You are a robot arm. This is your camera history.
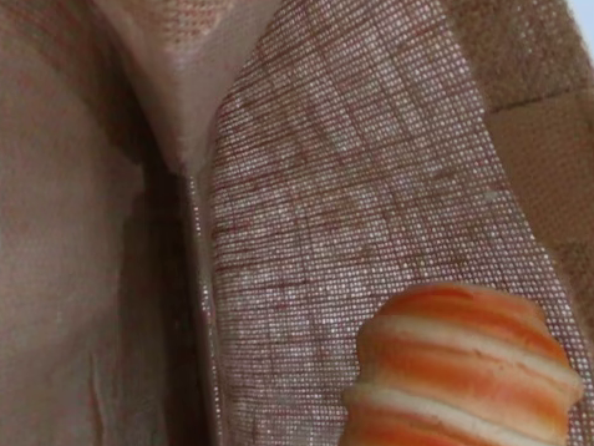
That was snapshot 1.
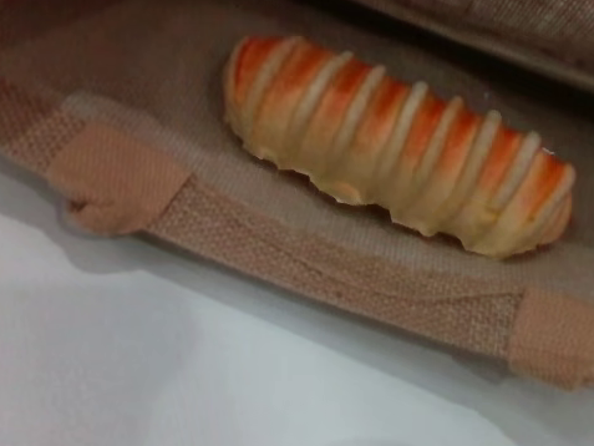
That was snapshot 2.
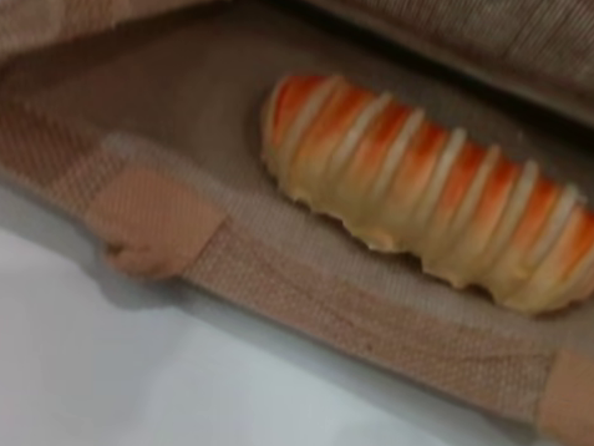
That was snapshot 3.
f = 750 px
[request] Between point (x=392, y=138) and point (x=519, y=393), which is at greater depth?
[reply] Point (x=392, y=138).
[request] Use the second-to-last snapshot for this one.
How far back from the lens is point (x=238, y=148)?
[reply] 29.1 centimeters.
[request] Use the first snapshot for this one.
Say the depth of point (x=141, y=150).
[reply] 31.6 centimeters.
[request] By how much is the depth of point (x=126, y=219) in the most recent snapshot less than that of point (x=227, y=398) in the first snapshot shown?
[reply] 8.5 centimeters.
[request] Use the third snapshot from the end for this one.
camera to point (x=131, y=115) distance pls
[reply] 31.0 centimeters.
